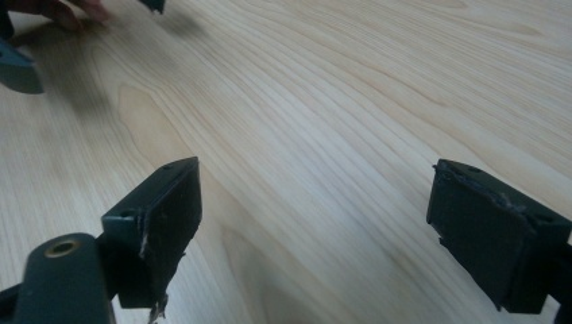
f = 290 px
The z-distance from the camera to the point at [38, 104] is 0.184 metres.
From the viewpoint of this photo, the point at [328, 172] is 0.140 metres away.
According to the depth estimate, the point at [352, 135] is 0.151 metres from the camera.
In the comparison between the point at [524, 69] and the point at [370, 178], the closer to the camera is the point at [370, 178].
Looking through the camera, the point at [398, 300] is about 0.106 metres away.
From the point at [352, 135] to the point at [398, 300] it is 0.078 metres.
